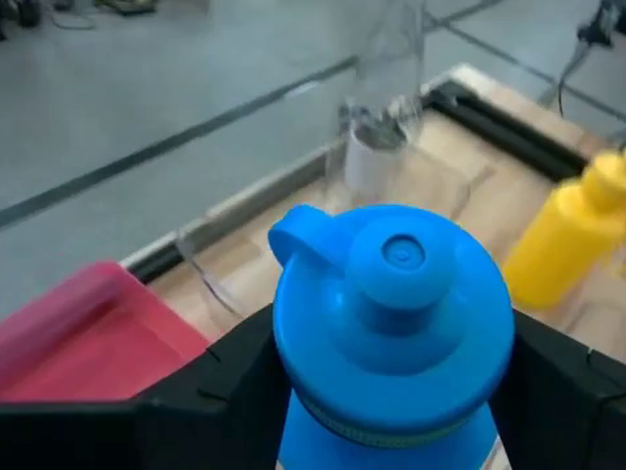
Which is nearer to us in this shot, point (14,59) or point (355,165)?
Point (355,165) sits closer.

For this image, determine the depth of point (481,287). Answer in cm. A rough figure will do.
8 centimetres or so.

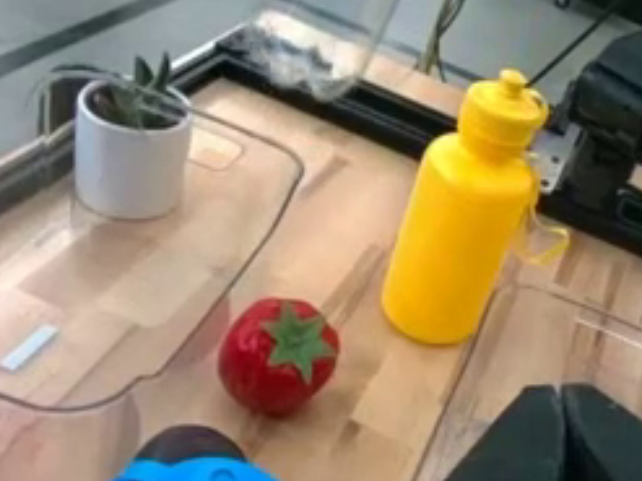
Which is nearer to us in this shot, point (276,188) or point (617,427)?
Point (617,427) sits closer.

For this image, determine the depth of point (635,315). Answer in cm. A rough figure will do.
66 centimetres or so.

